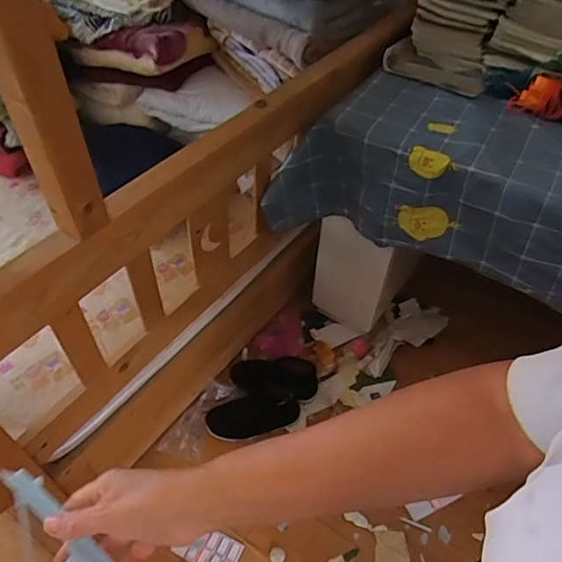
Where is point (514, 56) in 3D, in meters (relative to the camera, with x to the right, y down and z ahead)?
(0.554, -0.530, 1.154)

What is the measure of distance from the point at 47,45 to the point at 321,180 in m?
0.740

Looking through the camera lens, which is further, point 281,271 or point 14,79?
point 281,271

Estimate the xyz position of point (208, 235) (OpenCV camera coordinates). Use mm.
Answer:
(-164, -101, 1118)

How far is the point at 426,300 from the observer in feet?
6.495

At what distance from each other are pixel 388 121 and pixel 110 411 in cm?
93.8

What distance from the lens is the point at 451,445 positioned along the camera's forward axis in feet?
0.984

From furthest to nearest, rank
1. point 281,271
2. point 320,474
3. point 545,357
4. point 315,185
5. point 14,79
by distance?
point 281,271 > point 315,185 > point 14,79 > point 320,474 > point 545,357

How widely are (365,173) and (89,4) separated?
115.4 cm

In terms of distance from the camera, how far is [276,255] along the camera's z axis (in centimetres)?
140.6

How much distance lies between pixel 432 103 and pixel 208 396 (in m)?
0.997

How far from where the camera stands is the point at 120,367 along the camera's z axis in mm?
1080

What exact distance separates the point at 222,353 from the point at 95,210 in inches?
33.79

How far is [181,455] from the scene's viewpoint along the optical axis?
4.479ft

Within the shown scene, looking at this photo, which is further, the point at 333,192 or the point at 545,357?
the point at 333,192

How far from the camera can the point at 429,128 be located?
3.609 ft

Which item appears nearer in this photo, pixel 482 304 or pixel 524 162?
pixel 524 162

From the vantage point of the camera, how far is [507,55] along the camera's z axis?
116.9 centimetres

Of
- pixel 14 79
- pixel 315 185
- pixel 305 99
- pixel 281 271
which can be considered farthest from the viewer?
pixel 281 271

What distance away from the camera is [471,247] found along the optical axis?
109.3cm

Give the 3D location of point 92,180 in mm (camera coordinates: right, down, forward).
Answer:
(-274, -146, 729)

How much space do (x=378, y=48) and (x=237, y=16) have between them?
0.462 meters

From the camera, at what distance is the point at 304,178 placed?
4.013ft
